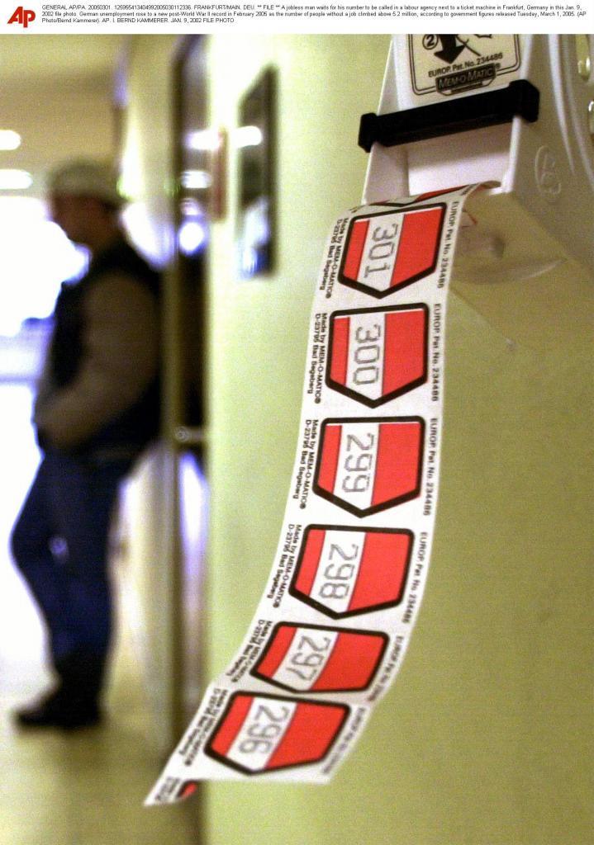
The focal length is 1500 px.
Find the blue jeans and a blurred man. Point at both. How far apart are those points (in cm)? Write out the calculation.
Blue jeans: at (70, 551), depth ≈ 469.6 cm
Blurred man: at (88, 439), depth ≈ 461.6 cm
Offset in the image plane ≈ 35.8 cm
Depth offset = 469.6 - 461.6 = 8.0 cm
Straight-line distance = √(offset in the image plane² + depth offset²) = √(35.8² + 8.0²) = 36.7 cm
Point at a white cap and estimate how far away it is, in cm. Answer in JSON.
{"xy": [85, 181], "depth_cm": 489.4}
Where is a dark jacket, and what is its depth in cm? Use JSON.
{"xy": [103, 358], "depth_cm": 455.0}
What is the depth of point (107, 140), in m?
5.46
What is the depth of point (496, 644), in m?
2.41
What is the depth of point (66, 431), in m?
4.59
